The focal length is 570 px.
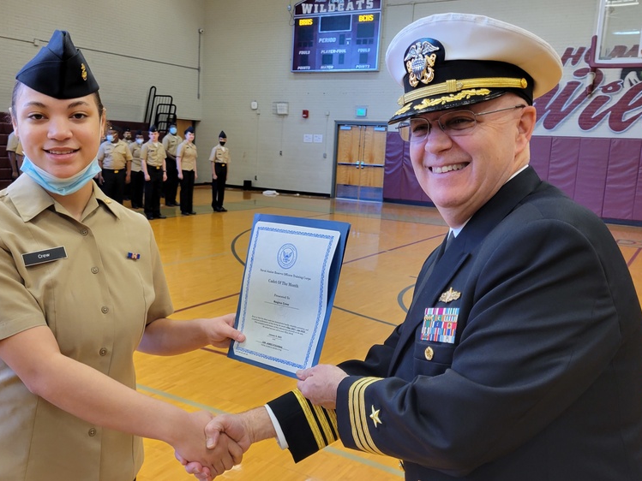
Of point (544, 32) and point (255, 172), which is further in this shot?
point (255, 172)

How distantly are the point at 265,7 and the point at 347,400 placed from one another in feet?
61.6

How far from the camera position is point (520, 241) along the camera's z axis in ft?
3.81

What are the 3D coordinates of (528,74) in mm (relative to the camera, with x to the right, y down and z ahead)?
(490, -393, 1392)

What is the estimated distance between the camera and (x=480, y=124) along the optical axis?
1.33 meters

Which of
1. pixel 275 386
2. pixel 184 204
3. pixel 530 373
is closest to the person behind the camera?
pixel 530 373

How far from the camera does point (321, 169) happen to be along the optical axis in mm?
18098

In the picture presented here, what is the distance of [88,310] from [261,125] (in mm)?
17959

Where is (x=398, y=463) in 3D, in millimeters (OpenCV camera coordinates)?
(410, 1196, 3101)

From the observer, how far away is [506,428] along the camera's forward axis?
1.10 meters

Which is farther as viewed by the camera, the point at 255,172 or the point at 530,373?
the point at 255,172

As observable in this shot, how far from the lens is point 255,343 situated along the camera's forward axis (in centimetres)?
188

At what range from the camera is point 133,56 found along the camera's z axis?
16756mm

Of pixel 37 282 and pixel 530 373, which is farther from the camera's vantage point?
pixel 37 282

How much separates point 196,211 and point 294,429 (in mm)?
12076

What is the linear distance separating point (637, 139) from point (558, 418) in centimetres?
1451

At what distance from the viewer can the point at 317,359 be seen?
1743 mm

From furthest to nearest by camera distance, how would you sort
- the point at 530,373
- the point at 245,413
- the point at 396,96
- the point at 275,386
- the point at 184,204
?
the point at 396,96 > the point at 184,204 > the point at 275,386 > the point at 245,413 > the point at 530,373

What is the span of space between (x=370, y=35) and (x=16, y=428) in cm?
1674

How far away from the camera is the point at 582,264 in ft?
3.61

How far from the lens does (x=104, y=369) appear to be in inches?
56.1

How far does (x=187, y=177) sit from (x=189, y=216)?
902 millimetres

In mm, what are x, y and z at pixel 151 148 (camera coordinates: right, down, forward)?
(-3671, -1992, 12174)
